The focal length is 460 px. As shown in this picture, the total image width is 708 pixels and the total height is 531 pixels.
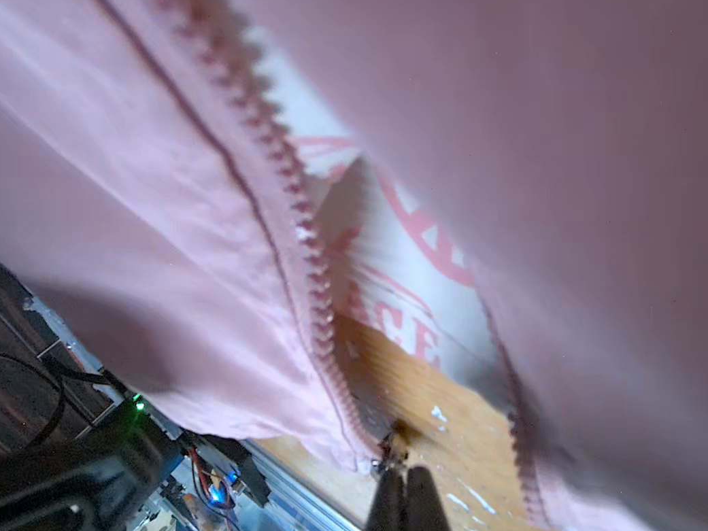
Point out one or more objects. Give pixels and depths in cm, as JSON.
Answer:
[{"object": "small metal zipper slider", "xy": [391, 444], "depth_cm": 14.2}]

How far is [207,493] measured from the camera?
1.292 ft

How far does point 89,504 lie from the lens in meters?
0.124

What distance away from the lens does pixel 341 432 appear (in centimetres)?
12.6

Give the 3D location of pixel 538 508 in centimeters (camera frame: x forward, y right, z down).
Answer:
(9.8, 4.0, 4.8)

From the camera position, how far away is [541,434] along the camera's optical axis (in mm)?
81

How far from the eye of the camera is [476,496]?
0.139m

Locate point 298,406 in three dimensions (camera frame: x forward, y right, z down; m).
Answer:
(0.125, -0.014, 0.034)

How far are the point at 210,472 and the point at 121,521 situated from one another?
0.269m

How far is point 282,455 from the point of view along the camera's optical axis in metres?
0.267

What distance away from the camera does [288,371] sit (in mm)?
114

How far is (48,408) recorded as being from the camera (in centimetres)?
65.3

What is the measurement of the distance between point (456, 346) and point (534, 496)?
0.035 meters

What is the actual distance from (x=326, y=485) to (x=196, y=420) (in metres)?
0.106
